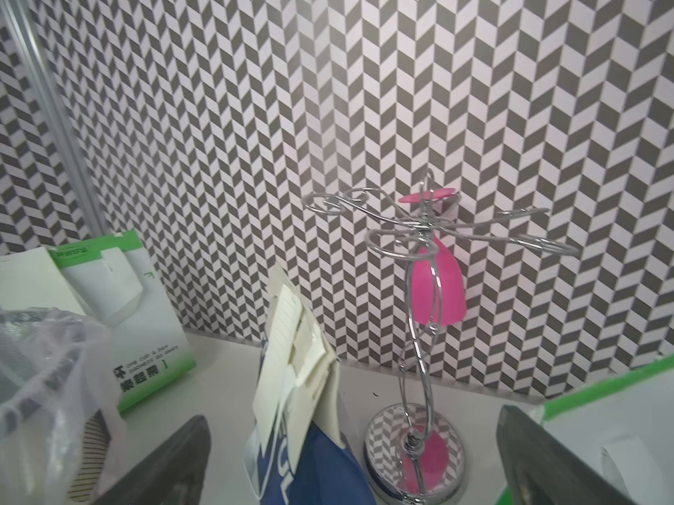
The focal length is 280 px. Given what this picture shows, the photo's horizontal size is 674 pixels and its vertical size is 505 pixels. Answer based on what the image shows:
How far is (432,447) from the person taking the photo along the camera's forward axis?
1.371 feet

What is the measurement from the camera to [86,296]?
0.466 metres

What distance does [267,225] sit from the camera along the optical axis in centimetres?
55.1

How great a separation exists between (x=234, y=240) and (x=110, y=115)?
0.371m

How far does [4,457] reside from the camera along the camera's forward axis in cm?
15.1

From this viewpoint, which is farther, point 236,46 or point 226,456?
point 236,46

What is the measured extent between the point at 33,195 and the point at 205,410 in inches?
23.94

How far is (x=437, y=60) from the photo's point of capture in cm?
38.2

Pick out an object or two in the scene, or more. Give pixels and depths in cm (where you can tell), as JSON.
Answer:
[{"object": "blue bag", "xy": [314, 473], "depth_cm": 19.9}, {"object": "pink glass", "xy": [438, 285]}]

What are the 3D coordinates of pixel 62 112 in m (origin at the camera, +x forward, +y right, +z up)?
(0.645, -0.633, 0.299)

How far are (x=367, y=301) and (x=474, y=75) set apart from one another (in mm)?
353

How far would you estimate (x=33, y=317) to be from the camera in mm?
280

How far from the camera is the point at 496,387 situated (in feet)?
1.610

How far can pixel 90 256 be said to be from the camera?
0.492 meters

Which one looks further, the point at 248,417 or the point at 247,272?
the point at 247,272

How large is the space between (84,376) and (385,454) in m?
0.381

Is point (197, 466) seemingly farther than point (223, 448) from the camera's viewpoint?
No

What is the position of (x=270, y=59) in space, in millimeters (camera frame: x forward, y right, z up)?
(452, -105, 283)
